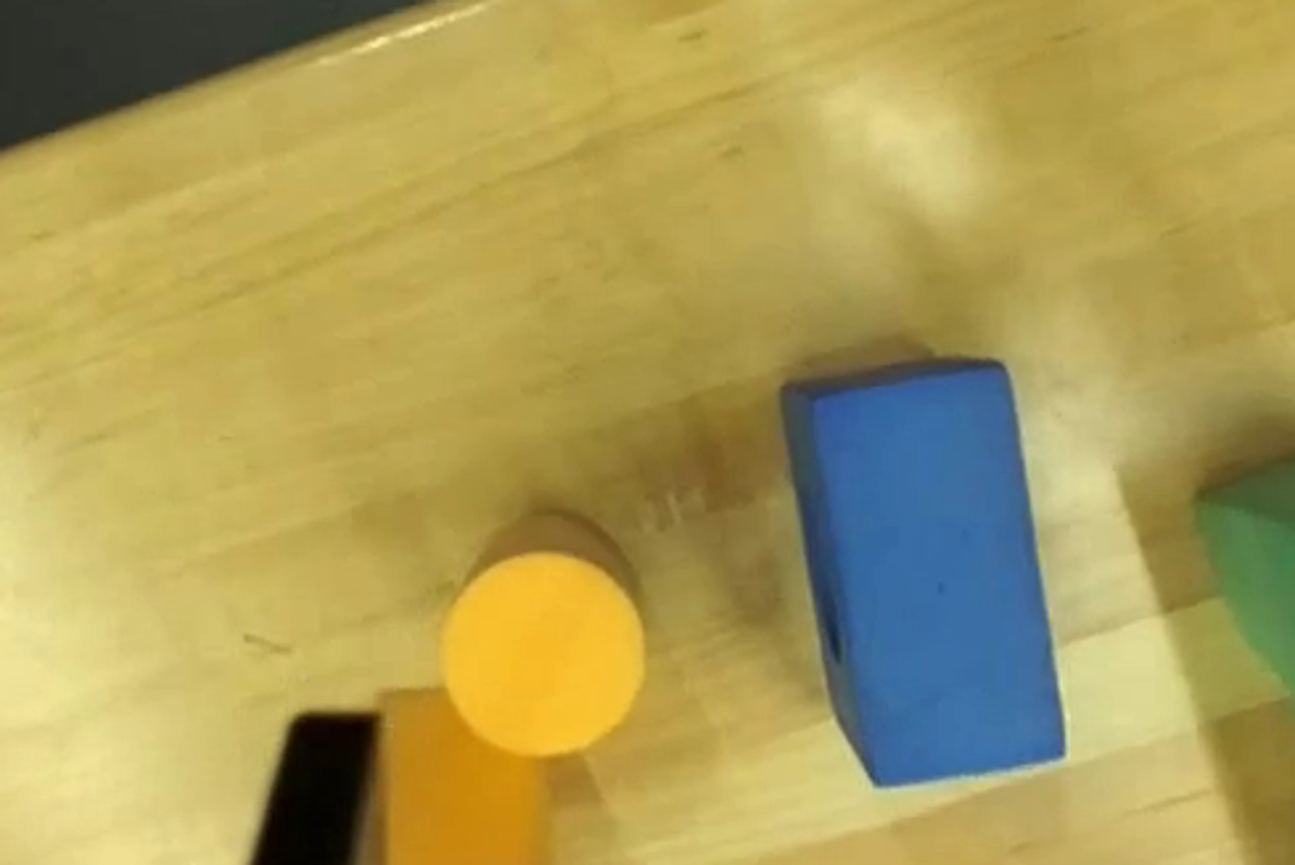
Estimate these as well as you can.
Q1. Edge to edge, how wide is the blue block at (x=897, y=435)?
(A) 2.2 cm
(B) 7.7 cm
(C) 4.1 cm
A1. C

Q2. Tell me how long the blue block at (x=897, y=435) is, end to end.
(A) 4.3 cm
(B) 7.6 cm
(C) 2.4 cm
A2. B

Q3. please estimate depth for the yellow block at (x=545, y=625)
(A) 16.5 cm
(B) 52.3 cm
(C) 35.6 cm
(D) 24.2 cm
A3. C

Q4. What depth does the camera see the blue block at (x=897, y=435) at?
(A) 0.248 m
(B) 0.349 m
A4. B

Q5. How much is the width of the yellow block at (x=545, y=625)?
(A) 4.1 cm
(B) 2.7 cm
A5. A

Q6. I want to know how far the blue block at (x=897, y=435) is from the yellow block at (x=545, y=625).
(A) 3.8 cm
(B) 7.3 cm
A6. B

